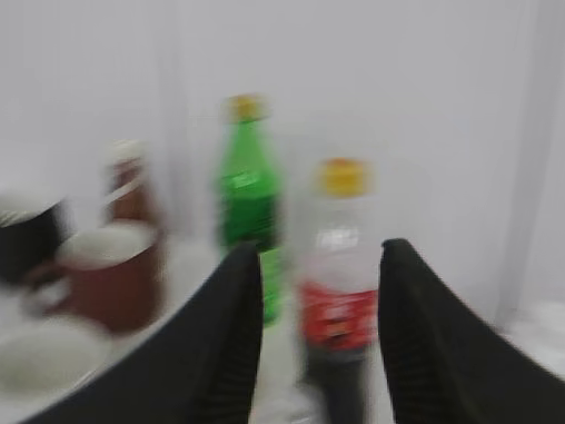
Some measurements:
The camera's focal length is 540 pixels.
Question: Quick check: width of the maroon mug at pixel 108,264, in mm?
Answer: 79 mm

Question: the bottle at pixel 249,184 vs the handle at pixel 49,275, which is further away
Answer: The handle

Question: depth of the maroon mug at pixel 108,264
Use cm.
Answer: 46.9 cm

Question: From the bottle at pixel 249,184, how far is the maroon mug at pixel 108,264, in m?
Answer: 0.141 m

